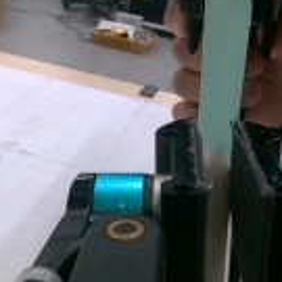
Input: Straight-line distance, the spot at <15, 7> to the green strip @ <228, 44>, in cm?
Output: 372.3
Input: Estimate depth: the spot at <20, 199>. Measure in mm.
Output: 355
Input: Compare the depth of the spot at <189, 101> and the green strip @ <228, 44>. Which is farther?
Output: spot at <189, 101>
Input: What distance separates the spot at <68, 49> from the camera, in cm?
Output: 283.5
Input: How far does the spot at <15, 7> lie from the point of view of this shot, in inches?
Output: 140.0
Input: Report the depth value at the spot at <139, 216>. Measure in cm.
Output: 7.5
